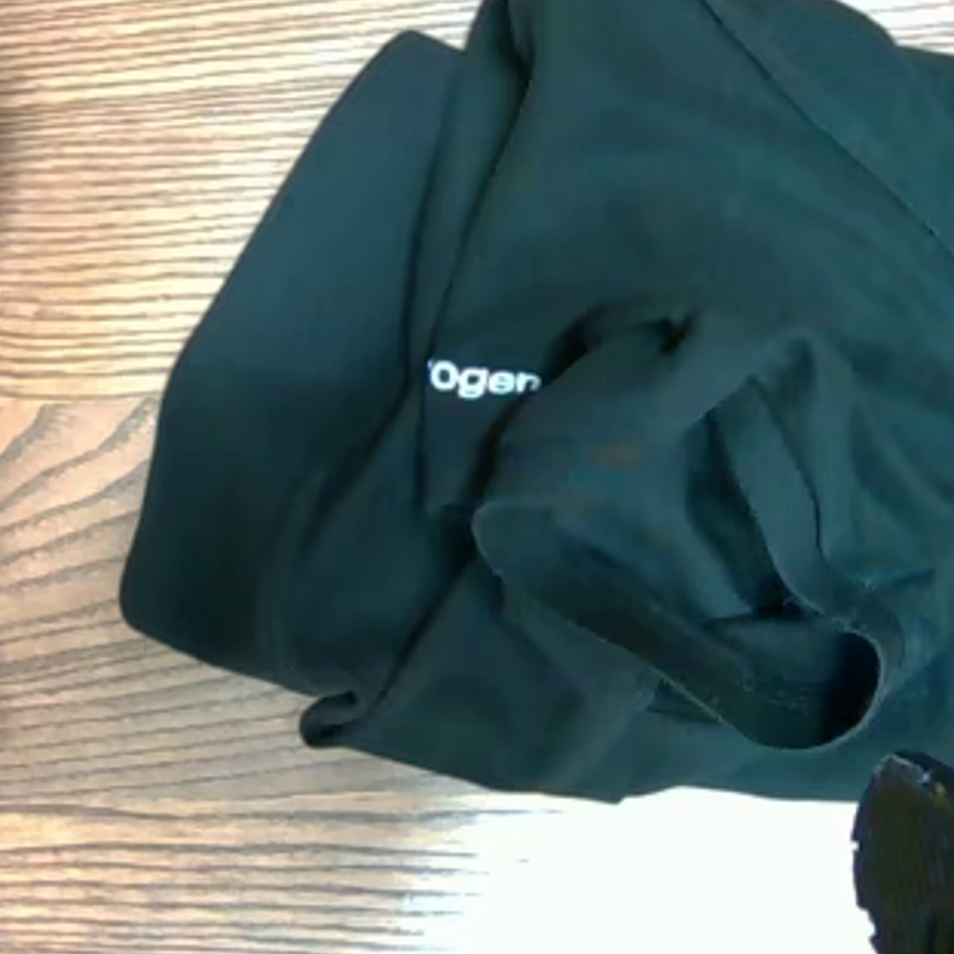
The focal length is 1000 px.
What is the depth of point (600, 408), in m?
0.25
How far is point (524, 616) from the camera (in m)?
0.26
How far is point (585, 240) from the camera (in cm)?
26.9
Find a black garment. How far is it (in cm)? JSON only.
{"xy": [912, 490], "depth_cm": 26.0}
